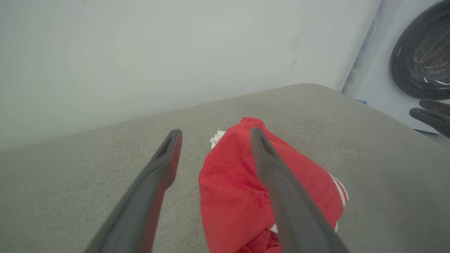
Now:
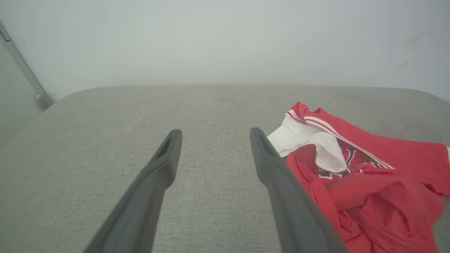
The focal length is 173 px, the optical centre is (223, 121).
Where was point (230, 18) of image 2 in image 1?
[116, 49]
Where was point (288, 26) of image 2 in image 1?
[183, 49]
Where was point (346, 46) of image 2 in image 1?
[242, 58]
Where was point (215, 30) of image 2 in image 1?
[102, 64]
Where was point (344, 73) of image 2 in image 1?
[248, 81]
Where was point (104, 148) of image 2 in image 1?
out of view
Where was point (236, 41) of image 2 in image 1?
[131, 71]
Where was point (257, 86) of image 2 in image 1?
[161, 117]
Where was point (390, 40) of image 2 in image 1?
[276, 46]
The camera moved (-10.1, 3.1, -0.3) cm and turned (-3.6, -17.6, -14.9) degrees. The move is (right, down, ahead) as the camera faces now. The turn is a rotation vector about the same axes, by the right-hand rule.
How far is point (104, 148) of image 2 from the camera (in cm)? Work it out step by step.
Match in image 1: out of view, so can't triangulate
Estimated depth ≈ 27.4 cm
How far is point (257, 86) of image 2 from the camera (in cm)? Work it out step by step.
Match in image 1: (161, 117)
Lens distortion: small
With the camera's turn undone = (161, 117) rotated by (3.6, 17.6, 14.9) degrees = (220, 98)
Shift in x = 220 − 257 = -37 px
Pixels from centre = 220 − 223 = -3 px
Depth = (focal length × move right − pixels from centre × move ahead) ÷ shift = (173 × (-10.1) − (-3) × (-0.3)) ÷ (-37) = (-1747.3 − 0.9) ÷ (-37) = -1748.2 ÷ (-37) = 47.2 cm
